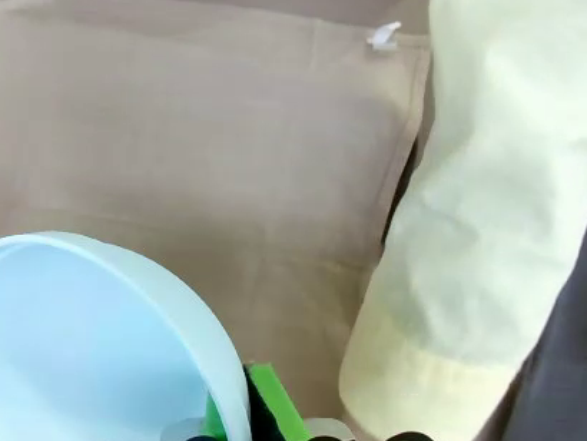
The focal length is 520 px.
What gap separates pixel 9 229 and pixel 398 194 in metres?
0.316

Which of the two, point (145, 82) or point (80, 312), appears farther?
point (145, 82)

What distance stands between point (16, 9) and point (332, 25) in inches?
10.85

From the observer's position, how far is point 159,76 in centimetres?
38.6

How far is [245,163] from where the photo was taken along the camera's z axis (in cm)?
38.8

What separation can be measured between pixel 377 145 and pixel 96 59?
0.755 ft

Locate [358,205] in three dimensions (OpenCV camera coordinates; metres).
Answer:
(0.048, -0.011, 0.382)

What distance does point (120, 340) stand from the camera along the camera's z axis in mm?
155

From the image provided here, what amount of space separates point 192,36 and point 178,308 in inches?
12.63

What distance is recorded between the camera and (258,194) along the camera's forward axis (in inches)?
15.28

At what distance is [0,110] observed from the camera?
1.269 feet

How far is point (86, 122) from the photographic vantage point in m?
0.389

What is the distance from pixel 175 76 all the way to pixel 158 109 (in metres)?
0.029

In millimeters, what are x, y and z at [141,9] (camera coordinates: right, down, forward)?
(-122, -177, 395)

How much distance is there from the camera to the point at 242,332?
1.271 ft

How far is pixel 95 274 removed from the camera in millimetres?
145

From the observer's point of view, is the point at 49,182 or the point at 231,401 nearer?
the point at 231,401

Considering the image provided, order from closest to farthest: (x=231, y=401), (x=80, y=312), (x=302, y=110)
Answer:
1. (x=231, y=401)
2. (x=80, y=312)
3. (x=302, y=110)

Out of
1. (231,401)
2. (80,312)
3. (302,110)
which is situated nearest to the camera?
(231,401)

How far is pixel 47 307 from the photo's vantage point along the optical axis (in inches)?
6.01

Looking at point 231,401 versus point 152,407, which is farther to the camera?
point 152,407

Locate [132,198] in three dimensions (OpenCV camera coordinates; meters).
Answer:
(-0.124, -0.018, 0.390)

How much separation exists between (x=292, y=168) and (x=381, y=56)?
4.54 inches
